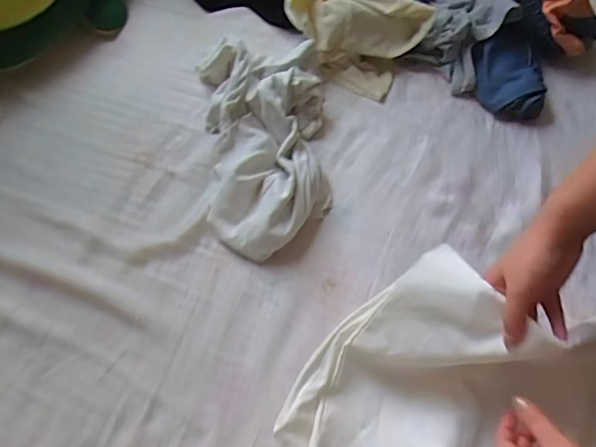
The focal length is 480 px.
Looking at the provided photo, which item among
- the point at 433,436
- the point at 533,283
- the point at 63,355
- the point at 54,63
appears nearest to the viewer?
the point at 533,283

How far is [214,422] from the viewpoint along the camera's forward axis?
519 mm

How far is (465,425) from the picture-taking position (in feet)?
1.63

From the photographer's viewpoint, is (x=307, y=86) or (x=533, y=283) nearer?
(x=533, y=283)

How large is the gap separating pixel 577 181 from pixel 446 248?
0.14m

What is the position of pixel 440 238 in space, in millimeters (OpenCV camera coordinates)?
(181, 20, 606)

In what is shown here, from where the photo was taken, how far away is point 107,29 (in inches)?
29.09

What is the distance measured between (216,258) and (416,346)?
0.27 metres

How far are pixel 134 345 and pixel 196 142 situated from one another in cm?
28.8

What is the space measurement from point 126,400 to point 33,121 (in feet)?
1.42

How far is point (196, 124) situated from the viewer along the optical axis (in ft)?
2.25

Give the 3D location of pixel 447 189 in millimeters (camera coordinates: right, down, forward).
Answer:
(199, -45, 633)

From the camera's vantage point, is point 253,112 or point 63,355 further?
point 253,112

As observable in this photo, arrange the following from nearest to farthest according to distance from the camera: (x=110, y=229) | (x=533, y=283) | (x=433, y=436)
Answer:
(x=533, y=283)
(x=433, y=436)
(x=110, y=229)

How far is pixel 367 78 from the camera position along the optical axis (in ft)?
2.33

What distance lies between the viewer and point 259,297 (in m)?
0.58

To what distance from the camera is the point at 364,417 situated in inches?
20.20

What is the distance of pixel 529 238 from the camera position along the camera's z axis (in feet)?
1.35

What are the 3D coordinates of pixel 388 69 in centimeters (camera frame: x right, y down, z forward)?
(13.6, -23.2, 71.5)

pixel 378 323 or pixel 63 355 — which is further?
pixel 63 355

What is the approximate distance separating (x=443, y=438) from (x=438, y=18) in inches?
21.44

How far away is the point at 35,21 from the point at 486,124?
2.174ft

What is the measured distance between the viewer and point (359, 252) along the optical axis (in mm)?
602
